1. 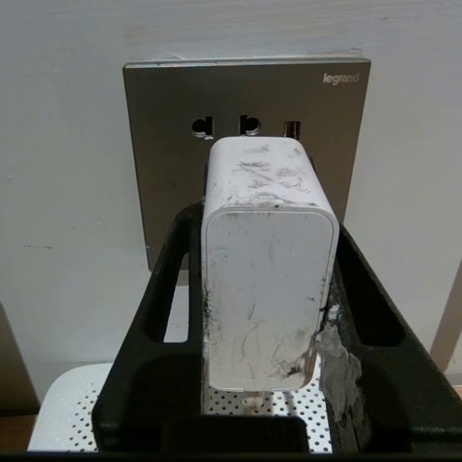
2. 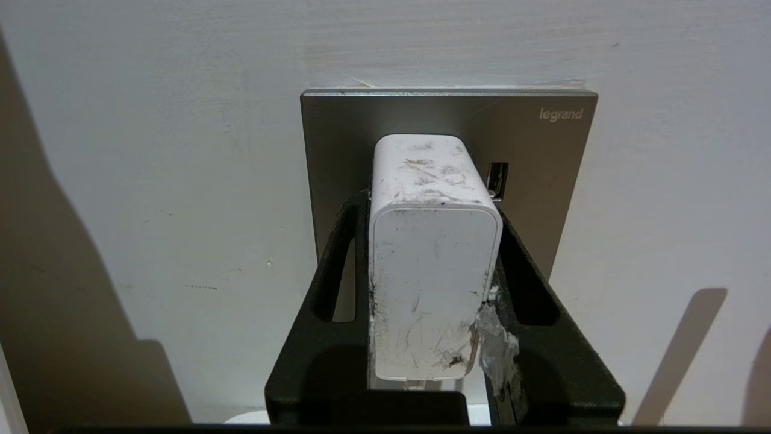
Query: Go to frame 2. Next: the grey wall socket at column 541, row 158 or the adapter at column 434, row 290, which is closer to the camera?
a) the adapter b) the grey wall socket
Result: a) the adapter
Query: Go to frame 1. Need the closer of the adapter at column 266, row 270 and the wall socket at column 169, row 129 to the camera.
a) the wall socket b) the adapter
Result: b) the adapter
